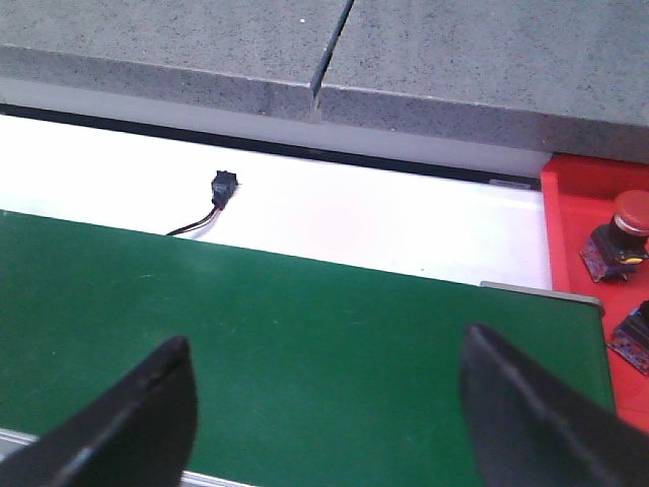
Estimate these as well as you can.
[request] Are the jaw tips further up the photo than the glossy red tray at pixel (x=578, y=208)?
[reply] No.
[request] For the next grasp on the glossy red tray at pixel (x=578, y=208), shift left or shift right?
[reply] The answer is right.
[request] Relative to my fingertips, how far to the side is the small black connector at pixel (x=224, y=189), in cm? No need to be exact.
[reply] Something like 10 cm left.
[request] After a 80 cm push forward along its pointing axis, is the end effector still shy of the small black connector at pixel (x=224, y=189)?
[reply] no
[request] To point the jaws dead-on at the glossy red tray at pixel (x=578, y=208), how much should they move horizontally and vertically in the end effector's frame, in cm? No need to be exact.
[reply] It's 23 cm right and 7 cm down.
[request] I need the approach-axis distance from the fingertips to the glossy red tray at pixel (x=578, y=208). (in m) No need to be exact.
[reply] Estimated 0.35 m.
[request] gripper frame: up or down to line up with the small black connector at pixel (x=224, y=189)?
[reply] The gripper should go down.
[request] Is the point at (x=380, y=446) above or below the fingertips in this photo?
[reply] The point at (x=380, y=446) appears below the fingertips in the photo.
